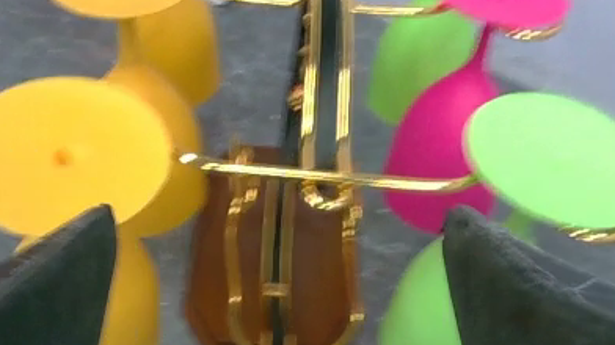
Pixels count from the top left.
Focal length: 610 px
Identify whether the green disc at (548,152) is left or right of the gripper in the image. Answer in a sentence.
I'm going with right.
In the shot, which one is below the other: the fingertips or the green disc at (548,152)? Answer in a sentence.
In the shot, the fingertips are below the green disc at (548,152).
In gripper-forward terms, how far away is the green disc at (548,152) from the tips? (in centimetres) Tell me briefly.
7.8 cm along the approach axis.
